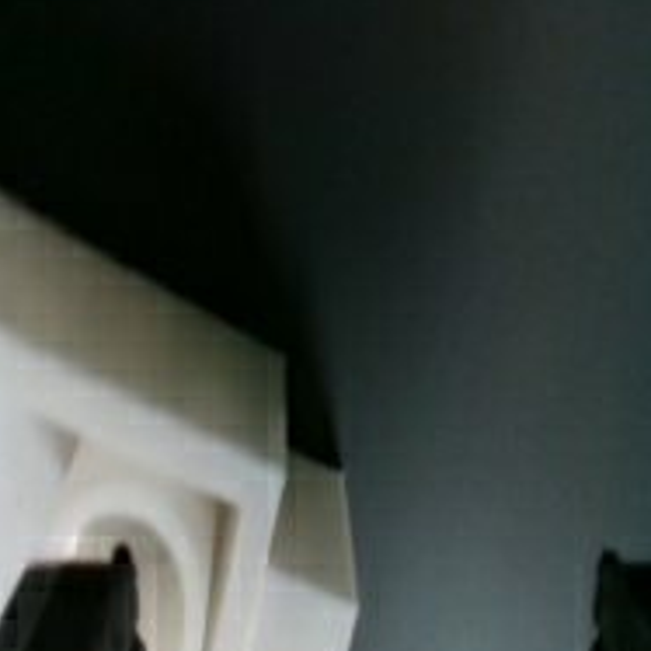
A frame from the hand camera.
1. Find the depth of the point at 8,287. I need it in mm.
104mm.
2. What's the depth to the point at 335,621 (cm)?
11.4cm.
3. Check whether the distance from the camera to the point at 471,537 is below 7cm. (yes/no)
No.
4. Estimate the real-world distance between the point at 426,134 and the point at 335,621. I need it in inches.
2.5in.
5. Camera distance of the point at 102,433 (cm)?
10.2cm.
